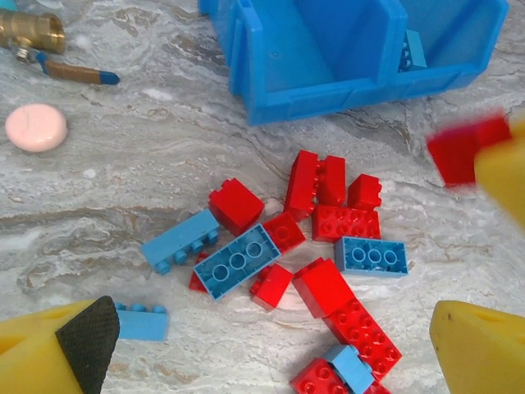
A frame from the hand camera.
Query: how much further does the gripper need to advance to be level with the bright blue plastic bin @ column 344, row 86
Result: 28.3cm more.
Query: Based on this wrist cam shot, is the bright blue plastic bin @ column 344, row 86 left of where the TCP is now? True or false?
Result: false
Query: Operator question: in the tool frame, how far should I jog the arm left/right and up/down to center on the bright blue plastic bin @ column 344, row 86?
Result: Move the gripper 7.7cm to the right and 3.2cm up.
